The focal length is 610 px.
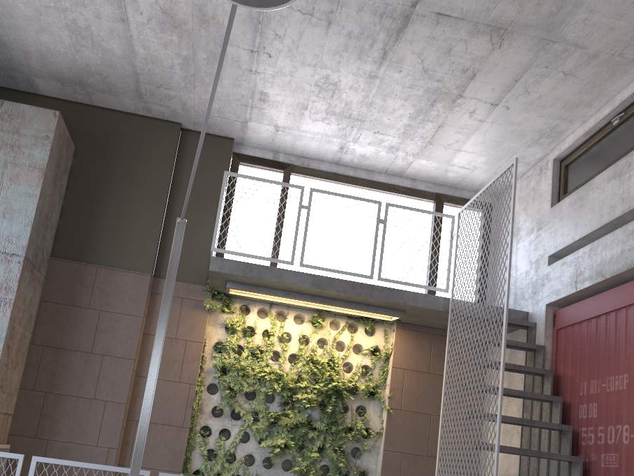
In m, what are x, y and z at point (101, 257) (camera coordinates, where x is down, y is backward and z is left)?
(0.23, -7.12, 2.51)

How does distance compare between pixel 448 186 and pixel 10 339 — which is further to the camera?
pixel 448 186

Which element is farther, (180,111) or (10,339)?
(180,111)

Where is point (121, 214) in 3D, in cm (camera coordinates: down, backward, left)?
(-27, -733, 233)

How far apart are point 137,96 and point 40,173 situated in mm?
1560

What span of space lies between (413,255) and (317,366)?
199 centimetres

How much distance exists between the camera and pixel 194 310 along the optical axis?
7.20 metres

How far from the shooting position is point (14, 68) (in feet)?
23.7

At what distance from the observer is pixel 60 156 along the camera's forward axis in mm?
6960

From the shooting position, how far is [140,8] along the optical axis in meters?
6.04

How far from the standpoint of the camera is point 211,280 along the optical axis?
690cm

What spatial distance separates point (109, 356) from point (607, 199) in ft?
17.8

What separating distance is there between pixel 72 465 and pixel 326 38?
441 centimetres

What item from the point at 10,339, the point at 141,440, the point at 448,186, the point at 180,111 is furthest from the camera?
the point at 448,186

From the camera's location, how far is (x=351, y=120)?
24.1ft

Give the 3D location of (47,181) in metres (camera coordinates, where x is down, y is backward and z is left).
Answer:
(-0.59, -6.60, 2.87)

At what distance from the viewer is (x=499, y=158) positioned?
25.3 feet

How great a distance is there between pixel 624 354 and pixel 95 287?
5519 mm

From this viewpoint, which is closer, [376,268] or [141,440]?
[141,440]

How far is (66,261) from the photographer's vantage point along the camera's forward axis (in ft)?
23.0

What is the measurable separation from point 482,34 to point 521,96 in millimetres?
1029

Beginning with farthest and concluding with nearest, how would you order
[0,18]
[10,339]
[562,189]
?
[562,189], [0,18], [10,339]

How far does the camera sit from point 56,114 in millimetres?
6737
